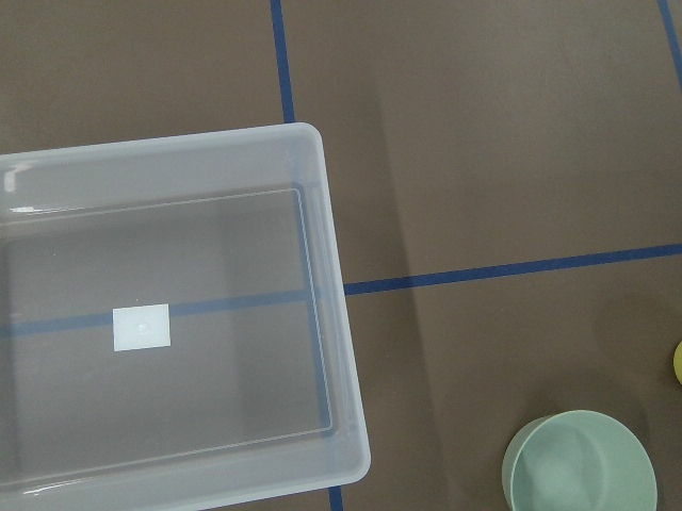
> The plain white square label near (142, 327) — depth? Answer in m.
Roughly 0.410 meters.
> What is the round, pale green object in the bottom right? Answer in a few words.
A cup or bowl
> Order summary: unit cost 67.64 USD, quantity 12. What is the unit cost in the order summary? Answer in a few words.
67.64 USD
> Of point (75, 440) and point (163, 27), which is a longer way from the camera?
Looks like point (163, 27).
> Along the viewing direction, how far away is point (486, 182)? Answer in m.
Maybe 0.461 meters.
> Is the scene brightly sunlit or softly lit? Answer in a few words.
Softly lit
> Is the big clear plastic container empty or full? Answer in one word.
Empty
